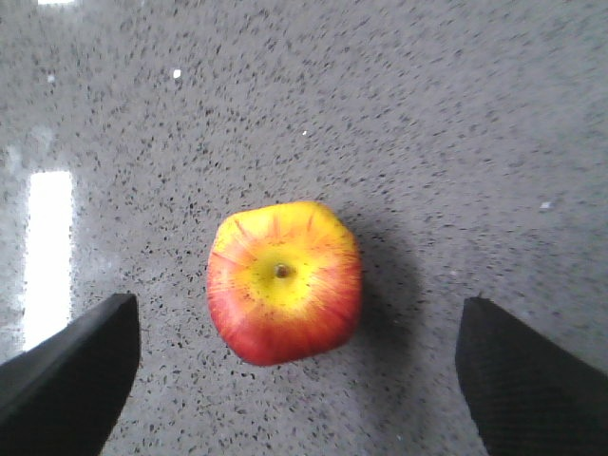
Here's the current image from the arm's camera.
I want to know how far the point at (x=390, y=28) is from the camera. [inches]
10.7 in.

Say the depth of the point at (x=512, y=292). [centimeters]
24.2 cm.

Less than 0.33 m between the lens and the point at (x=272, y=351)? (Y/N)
Y.

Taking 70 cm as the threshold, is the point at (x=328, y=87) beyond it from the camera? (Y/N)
N.

